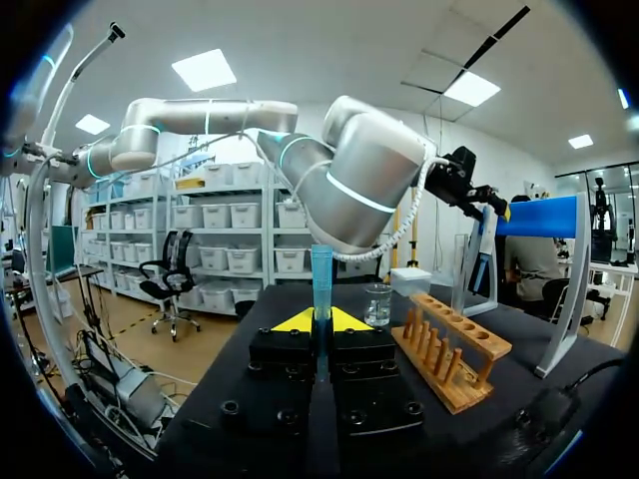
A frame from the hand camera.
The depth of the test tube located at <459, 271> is 25cm.
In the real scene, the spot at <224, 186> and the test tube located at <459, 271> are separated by 210cm, point to point.
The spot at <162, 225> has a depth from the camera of 206cm.
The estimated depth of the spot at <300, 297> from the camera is 63cm.
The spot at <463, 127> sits 250cm from the camera.
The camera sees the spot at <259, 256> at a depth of 203cm.
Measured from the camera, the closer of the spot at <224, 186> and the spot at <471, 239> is the spot at <471, 239>.
